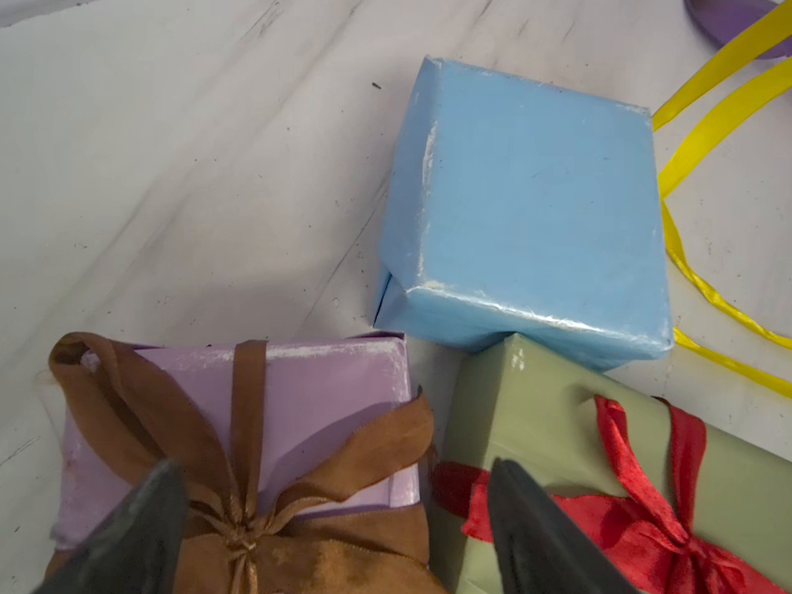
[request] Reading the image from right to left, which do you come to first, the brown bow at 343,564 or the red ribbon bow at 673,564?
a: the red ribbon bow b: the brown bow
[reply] a
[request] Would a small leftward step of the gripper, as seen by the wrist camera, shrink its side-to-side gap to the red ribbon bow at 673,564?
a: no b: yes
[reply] a
